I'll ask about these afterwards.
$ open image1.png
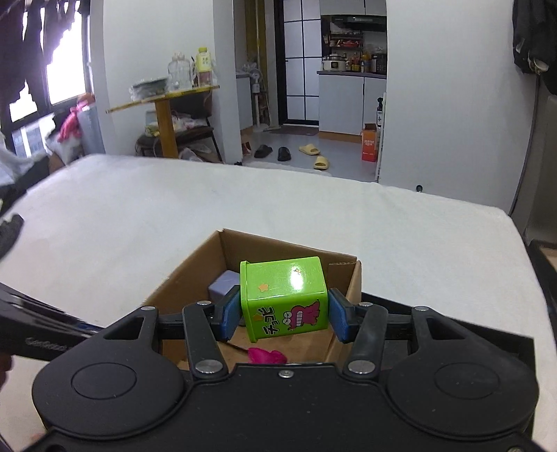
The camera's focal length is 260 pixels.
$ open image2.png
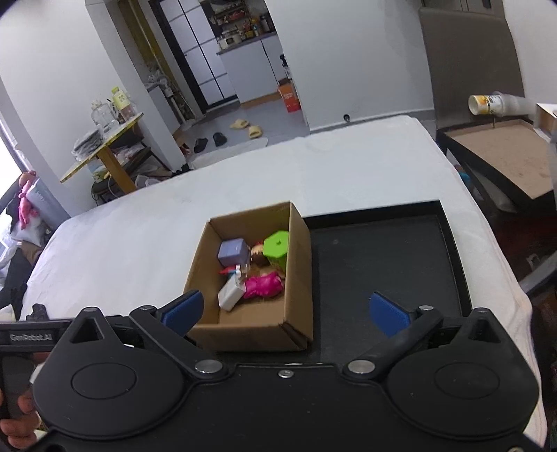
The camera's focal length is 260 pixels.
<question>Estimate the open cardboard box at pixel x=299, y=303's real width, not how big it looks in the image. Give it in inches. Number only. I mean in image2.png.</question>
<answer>7.0</answer>
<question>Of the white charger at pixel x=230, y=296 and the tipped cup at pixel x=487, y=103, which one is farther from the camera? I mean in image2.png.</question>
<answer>tipped cup</answer>
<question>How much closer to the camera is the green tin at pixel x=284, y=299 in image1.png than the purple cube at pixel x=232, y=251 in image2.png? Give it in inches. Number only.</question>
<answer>11.7</answer>
